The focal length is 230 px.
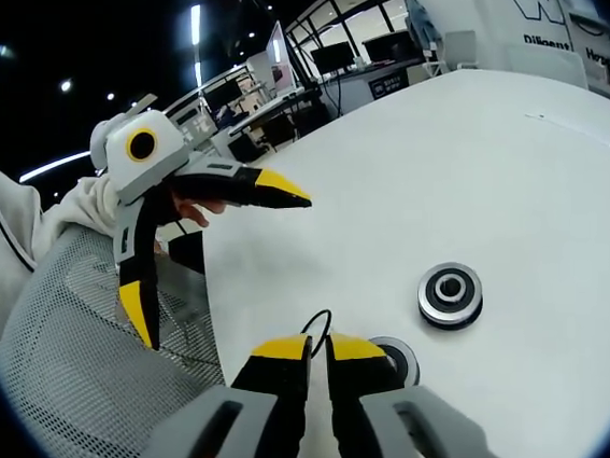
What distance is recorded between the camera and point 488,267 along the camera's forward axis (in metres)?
0.121

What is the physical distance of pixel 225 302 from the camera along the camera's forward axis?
0.722 ft

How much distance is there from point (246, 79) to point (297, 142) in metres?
4.207

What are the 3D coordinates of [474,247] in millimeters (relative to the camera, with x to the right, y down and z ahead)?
(129, 14, 138)

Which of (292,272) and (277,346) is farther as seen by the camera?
(292,272)

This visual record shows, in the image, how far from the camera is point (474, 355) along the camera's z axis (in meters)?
0.088

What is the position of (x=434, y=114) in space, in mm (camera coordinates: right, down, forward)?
(253, -225, 356)

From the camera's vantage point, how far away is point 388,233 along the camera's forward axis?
194 mm

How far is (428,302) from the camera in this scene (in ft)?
0.371

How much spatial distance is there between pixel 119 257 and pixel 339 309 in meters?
0.174

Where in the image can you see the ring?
[322,321]

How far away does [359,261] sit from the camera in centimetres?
18.6

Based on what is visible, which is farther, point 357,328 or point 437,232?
point 437,232

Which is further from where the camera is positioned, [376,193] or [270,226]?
[270,226]

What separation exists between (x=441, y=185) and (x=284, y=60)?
0.640m

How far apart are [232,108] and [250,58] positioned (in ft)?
5.464

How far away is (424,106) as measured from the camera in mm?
411

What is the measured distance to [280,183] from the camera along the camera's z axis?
0.581ft
